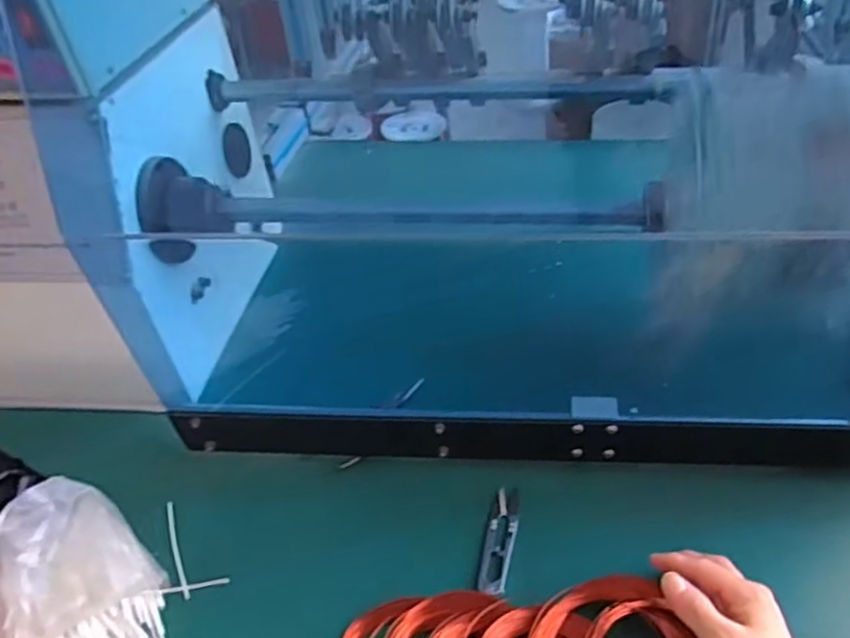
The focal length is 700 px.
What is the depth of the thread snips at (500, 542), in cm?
54.1
